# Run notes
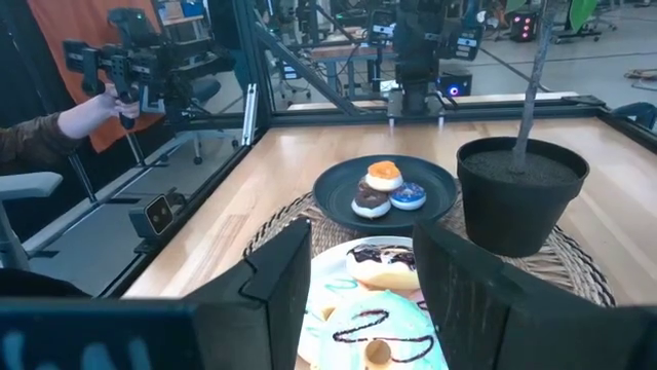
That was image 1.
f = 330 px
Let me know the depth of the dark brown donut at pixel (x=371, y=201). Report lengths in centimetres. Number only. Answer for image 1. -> 43.1
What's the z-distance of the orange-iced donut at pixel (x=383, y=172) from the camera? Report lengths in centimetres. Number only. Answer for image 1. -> 45.0
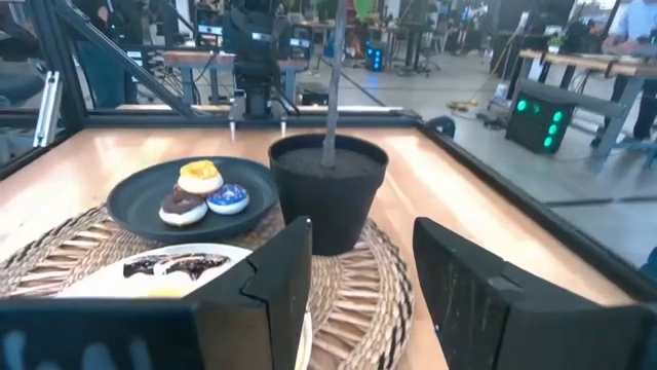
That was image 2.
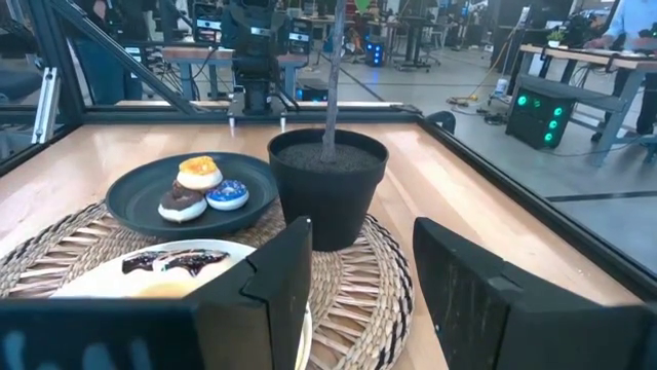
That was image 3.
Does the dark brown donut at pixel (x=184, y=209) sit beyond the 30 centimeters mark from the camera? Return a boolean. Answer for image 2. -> True
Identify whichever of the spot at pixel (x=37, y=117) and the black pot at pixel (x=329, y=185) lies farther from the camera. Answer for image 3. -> spot at pixel (x=37, y=117)
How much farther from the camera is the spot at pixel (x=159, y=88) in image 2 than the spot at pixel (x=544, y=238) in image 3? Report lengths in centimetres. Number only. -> 29.4
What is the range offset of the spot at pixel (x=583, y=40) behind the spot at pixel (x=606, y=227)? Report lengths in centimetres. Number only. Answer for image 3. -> 131.5
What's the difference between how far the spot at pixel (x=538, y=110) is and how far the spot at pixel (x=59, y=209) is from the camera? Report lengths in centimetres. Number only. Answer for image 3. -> 277.0
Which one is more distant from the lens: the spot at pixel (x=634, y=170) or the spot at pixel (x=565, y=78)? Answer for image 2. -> spot at pixel (x=565, y=78)
